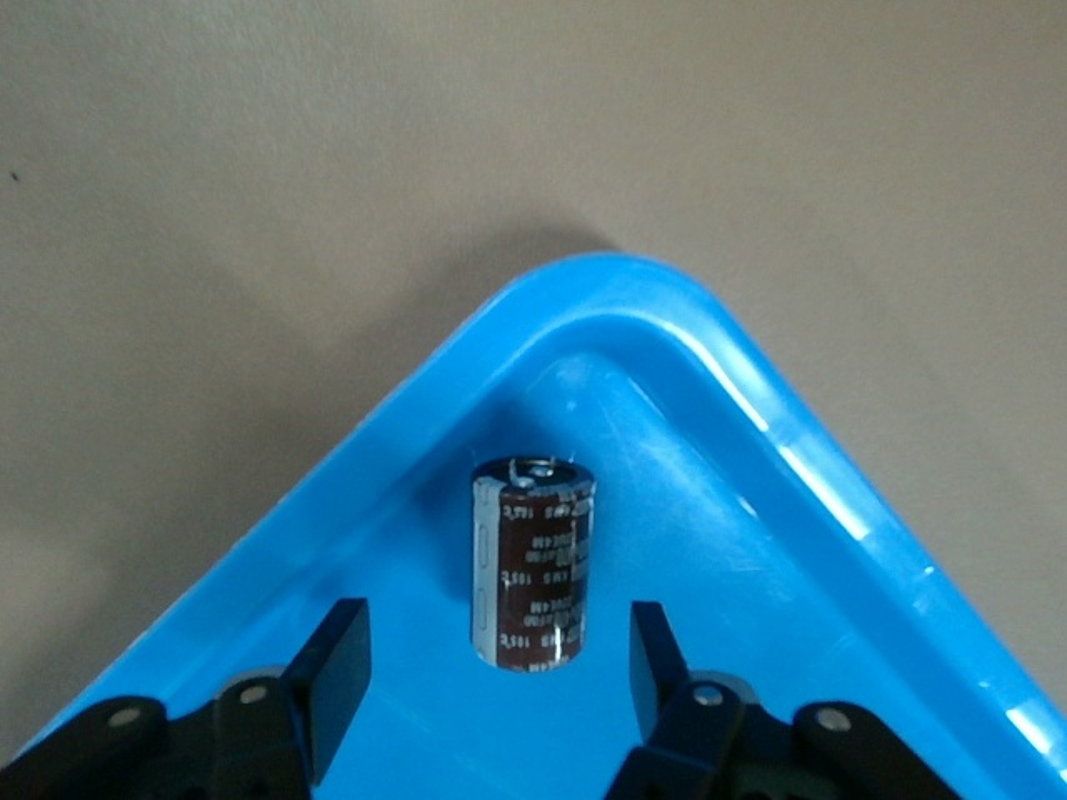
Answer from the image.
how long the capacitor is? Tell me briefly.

Best guess, 5.1 cm.

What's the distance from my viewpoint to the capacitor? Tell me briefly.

14.6 cm.

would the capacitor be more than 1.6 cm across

yes

